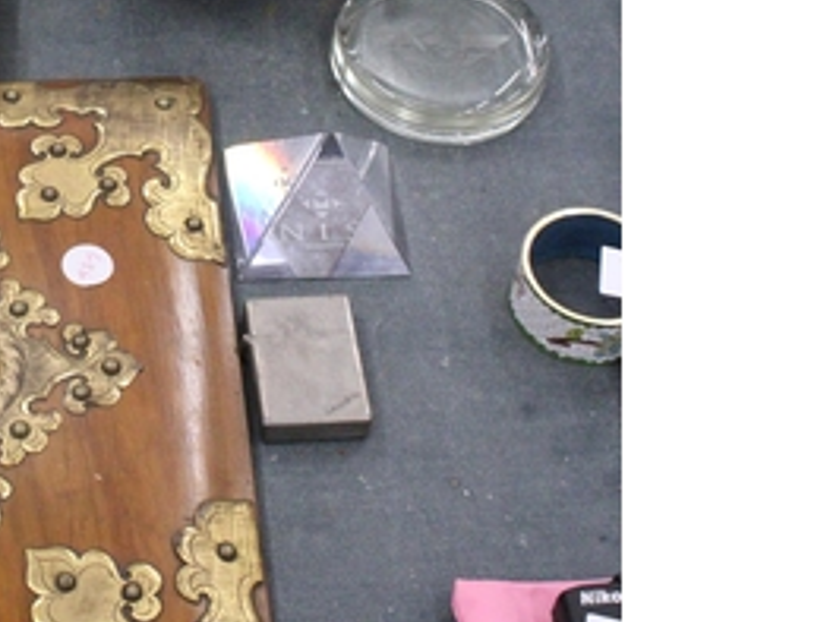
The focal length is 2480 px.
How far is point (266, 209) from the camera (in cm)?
99.9
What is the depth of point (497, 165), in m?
1.02
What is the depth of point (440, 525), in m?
0.93
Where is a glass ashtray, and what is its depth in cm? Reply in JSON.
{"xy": [440, 55], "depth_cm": 105.4}
